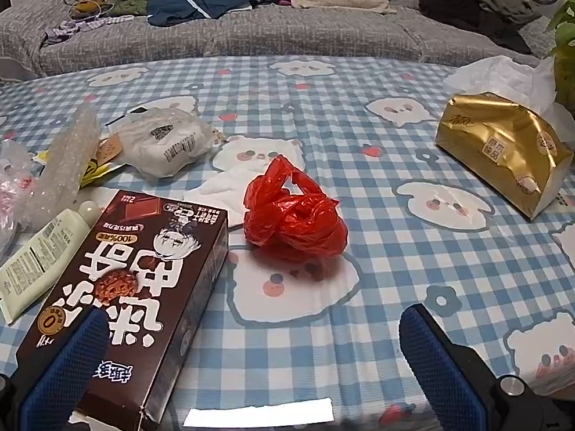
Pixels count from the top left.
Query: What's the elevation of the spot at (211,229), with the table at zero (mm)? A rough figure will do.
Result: It's 45 millimetres up.
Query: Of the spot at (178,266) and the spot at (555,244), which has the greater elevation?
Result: It's the spot at (178,266).
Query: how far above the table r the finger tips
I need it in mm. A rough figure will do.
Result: I'd estimate 104 millimetres.
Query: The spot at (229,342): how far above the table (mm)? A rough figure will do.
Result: It's 0 millimetres up.
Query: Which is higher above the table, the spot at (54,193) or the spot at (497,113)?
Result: The spot at (497,113) is higher.
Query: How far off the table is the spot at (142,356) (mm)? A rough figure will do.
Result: Its height is 45 millimetres.
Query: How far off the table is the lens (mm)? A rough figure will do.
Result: It's 219 millimetres up.
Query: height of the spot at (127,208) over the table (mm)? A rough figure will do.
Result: Its height is 48 millimetres.
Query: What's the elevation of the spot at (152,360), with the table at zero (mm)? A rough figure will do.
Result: Its height is 45 millimetres.
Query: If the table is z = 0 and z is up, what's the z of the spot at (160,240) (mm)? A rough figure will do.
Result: It's 47 millimetres up.
